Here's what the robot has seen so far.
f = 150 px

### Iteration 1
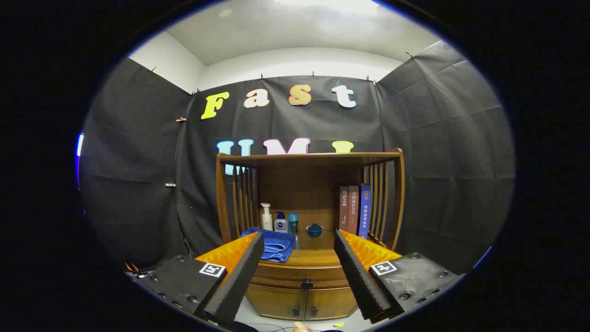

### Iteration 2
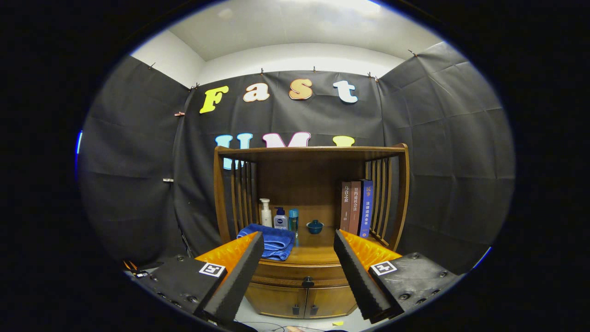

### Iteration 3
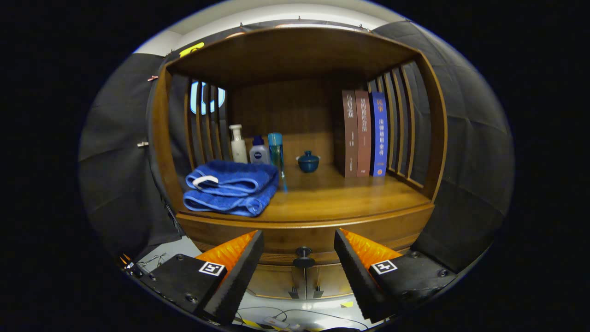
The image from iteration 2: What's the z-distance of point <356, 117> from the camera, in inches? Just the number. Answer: 45.4
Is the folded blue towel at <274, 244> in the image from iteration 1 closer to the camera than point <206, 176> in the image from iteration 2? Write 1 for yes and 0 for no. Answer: 1
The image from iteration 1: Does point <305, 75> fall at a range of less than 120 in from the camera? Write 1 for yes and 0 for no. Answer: 1
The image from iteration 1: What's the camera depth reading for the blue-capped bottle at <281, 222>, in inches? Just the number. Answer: 24.9
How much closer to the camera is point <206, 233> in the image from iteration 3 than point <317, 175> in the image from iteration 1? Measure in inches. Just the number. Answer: 20.2
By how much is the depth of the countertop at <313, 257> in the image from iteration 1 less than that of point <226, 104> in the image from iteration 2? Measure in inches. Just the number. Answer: 29.8
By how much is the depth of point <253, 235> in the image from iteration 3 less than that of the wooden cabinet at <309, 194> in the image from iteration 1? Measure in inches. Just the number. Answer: 24.0
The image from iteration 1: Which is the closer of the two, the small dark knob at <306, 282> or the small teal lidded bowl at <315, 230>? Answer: small dark knob
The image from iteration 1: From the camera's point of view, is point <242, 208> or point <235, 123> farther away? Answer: point <235, 123>
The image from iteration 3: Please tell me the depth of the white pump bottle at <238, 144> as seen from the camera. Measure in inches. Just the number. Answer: 16.3
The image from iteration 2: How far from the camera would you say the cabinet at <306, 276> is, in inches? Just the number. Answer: 13.7
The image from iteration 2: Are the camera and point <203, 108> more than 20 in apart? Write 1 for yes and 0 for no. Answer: 1
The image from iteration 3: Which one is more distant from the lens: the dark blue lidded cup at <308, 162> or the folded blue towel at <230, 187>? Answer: dark blue lidded cup
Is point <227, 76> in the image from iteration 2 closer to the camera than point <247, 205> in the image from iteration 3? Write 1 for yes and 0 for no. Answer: 0
